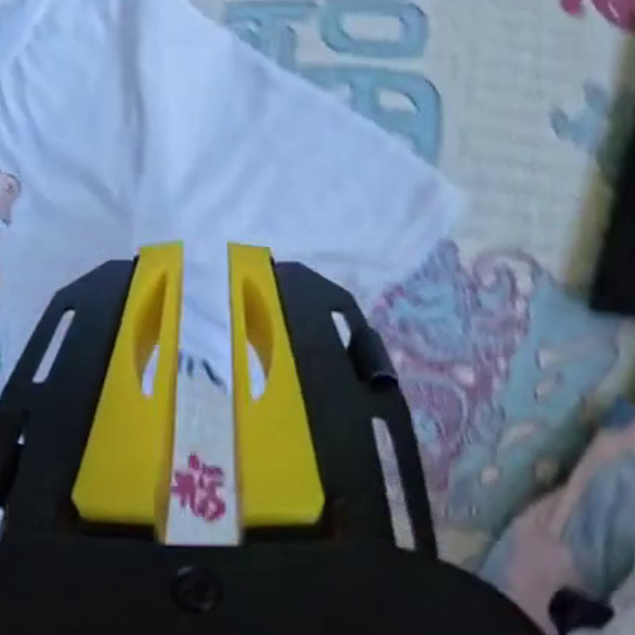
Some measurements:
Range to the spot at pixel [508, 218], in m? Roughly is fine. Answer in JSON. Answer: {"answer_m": 0.20}
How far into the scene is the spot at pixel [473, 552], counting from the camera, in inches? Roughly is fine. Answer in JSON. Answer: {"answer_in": 9}
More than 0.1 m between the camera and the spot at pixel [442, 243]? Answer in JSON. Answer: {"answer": true}
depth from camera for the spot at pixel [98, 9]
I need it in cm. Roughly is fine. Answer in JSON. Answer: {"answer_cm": 22}
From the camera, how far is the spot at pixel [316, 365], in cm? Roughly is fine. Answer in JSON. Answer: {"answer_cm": 9}
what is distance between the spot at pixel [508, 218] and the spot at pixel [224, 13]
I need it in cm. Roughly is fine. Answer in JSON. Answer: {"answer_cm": 19}
